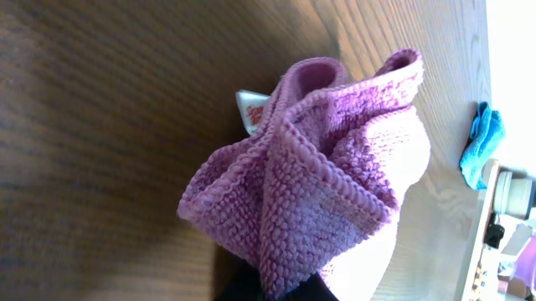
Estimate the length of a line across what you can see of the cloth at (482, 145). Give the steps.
True span ≈ 17.3 cm
Edges: (470, 186), (494, 110)
Span in the image = √((494 − 470)² + (186 − 110)²) = 80 px
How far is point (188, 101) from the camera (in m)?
0.10
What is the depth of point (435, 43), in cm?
29.5
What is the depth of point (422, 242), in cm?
39.3
